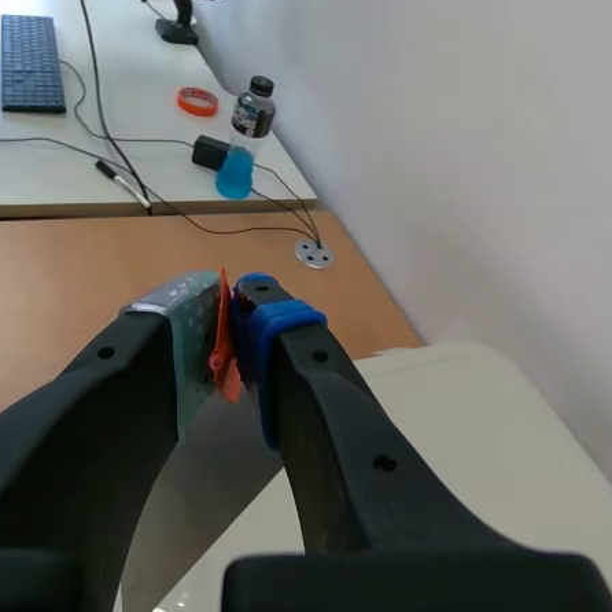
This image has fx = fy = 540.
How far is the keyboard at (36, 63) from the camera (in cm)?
103.3
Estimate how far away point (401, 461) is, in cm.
6.6
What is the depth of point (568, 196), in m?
0.647
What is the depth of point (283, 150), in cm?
116.2
